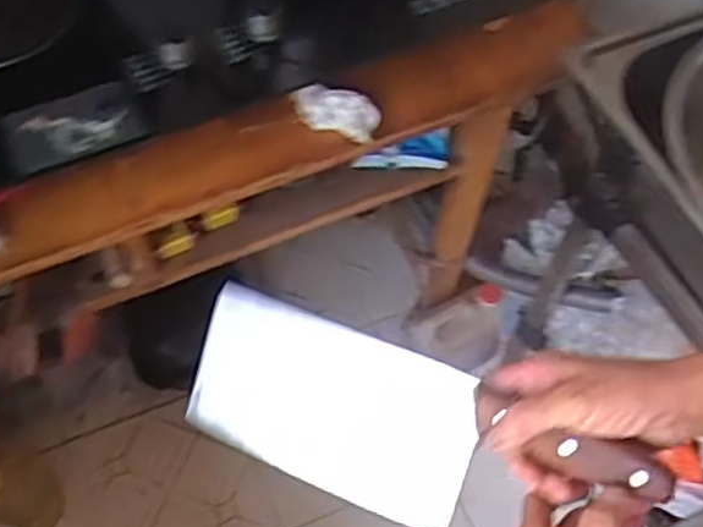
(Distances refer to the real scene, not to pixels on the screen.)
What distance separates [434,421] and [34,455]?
3.101 feet

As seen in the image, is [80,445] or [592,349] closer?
[592,349]

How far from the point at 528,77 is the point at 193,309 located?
0.719 m

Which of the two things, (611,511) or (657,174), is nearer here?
(611,511)

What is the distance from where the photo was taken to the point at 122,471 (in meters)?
1.308

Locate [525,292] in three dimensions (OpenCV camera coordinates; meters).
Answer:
(0.268, 0.045, 1.249)

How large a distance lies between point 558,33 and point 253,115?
35.1cm

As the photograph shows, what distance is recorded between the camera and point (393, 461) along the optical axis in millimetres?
538

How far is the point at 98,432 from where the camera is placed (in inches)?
51.89

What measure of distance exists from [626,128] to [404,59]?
0.825 feet

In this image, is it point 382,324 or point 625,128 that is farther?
point 382,324

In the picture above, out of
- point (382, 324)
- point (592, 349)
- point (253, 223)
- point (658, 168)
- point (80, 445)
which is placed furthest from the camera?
point (382, 324)

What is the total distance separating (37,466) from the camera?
125.9 cm

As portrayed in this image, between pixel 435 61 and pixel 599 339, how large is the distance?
0.462 meters

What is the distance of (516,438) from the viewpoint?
47.4cm

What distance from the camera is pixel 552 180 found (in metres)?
1.577

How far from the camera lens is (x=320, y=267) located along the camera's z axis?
1.476m

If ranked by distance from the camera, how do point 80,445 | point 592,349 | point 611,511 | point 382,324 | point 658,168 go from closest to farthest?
point 611,511 → point 658,168 → point 592,349 → point 80,445 → point 382,324

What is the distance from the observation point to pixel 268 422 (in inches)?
22.80

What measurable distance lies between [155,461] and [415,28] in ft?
2.739

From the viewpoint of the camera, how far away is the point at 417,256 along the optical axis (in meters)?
1.274

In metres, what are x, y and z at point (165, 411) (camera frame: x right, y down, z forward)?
(-0.308, 0.245, 1.344)

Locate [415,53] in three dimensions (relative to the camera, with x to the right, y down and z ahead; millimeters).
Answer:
(70, -231, 893)
